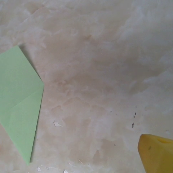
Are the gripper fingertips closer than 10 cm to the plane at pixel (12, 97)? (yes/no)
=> No
